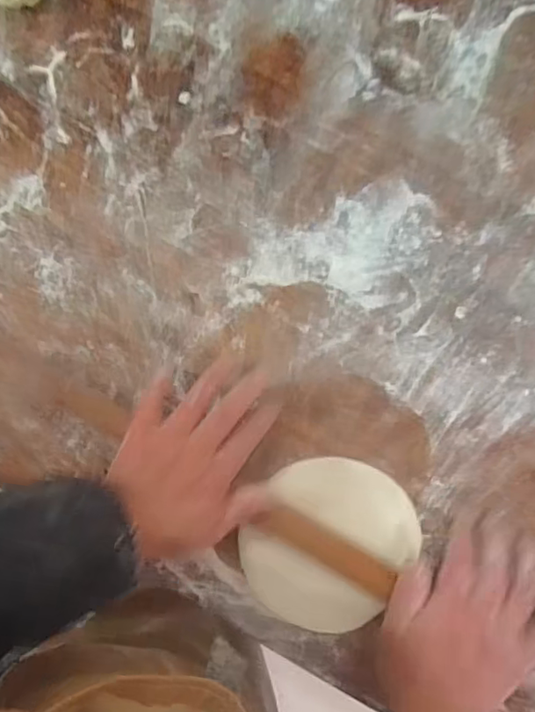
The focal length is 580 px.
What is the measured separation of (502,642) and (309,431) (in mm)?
196

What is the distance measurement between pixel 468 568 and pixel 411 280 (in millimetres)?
214

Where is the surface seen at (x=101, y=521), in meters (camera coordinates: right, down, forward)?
(-0.105, 0.105, 0.343)

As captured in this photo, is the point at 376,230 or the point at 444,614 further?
the point at 376,230

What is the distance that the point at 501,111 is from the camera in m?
0.48

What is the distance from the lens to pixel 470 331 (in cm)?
45.8

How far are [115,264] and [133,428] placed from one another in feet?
0.45

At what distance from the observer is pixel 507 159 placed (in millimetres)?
471

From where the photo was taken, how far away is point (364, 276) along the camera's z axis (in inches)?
18.16

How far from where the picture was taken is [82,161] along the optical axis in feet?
1.52

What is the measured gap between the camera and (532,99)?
47.7 centimetres

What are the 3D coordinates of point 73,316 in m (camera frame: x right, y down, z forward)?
(-0.154, -0.030, 0.452)

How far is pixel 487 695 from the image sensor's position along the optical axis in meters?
0.37

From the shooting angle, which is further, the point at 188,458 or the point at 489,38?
the point at 489,38

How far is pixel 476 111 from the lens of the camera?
1.562 ft

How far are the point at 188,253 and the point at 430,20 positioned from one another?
0.773ft

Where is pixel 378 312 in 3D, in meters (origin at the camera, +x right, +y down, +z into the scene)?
(0.081, -0.029, 0.460)

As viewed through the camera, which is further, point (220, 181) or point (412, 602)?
point (220, 181)

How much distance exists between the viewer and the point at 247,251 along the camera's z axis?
0.46 m

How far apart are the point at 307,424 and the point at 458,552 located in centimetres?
14.3

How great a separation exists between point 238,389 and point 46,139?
0.24m
